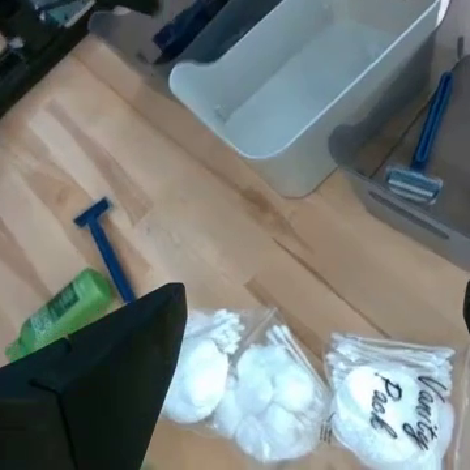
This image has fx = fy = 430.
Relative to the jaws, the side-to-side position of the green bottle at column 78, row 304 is 19.2 cm to the left.
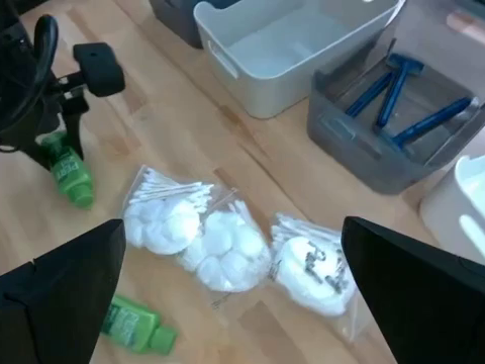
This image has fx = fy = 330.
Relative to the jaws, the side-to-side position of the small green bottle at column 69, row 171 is 16.0 cm to the left.
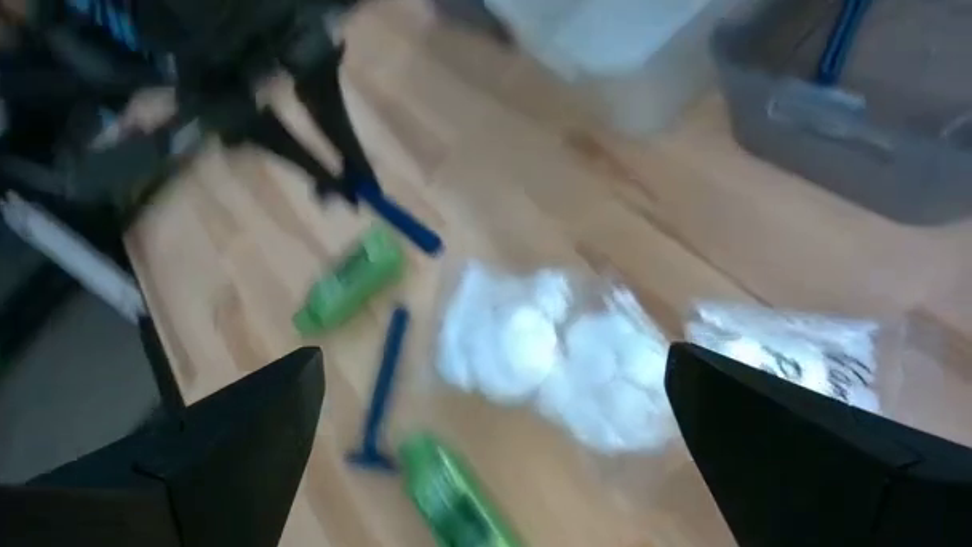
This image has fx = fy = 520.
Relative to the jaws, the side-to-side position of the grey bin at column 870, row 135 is 16.2 cm to the right.
